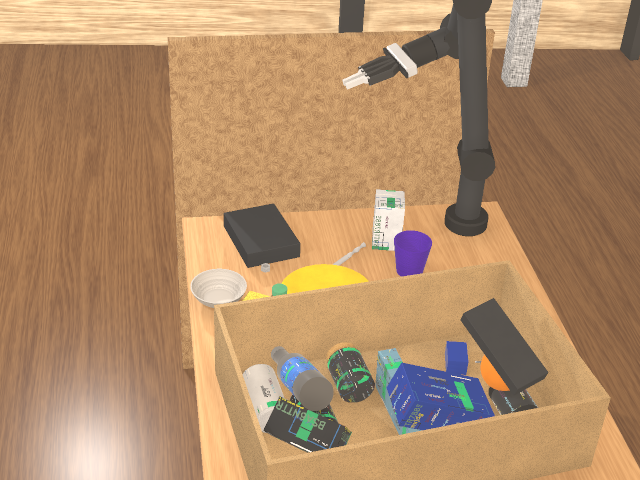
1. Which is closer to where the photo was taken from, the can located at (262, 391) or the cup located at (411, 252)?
the can
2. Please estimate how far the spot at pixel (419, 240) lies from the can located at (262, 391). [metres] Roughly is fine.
approx. 0.6 m
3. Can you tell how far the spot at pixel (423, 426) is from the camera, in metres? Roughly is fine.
approx. 1.7 m
